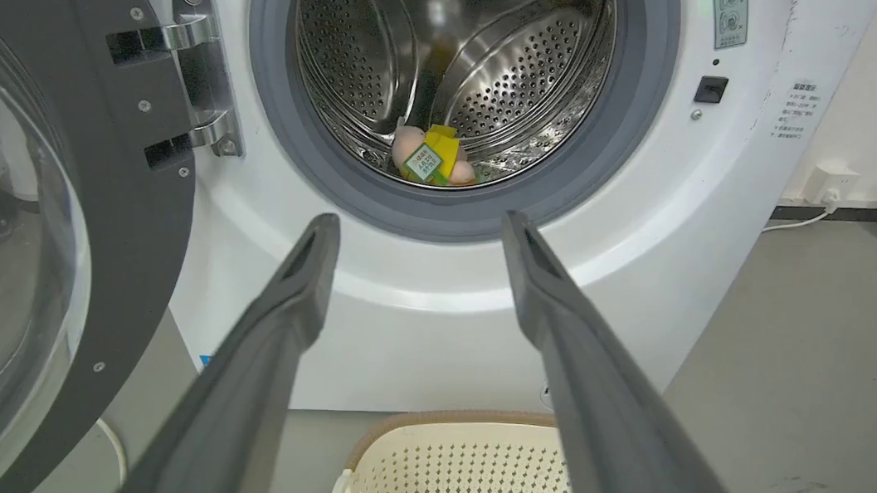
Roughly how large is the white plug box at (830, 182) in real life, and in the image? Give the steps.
Actual span ≈ 11.2 cm
Opposite edges: (818, 205), (841, 164)
Span in pixels = √((841 − 818)² + (205 − 164)²) = 47 px
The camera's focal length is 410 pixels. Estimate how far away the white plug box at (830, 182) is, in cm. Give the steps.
Depth = focal length × actual span / span in pixels = 410 × 11.2 / 47 = 97.7 cm
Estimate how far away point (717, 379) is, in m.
0.639
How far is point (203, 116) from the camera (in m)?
0.334
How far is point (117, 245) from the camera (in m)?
0.275
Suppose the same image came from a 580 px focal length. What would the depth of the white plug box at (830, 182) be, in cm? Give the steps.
Depth = focal length × actual span / span in pixels = 580 × 11.2 / 47 = 138.2 cm
